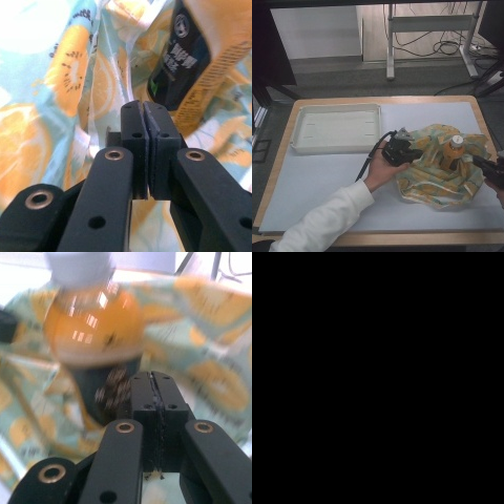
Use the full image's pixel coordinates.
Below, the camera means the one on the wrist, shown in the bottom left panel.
Seen from the camera, the bottle at pixel x=91, y=319 lies at a depth of 11.5cm.
The distance from the camera to the spot at pixel x=0, y=323 minus the distance to the spot at pixel x=61, y=329 comes out to 6.8cm.
The estimated depth of the spot at pixel x=187, y=270 from the camera is 184.9cm.
Seen from the camera, the spot at pixel x=74, y=375 lies at a depth of 14.0cm.
From the lens, the spot at pixel x=170, y=268 is about 169.8cm away.
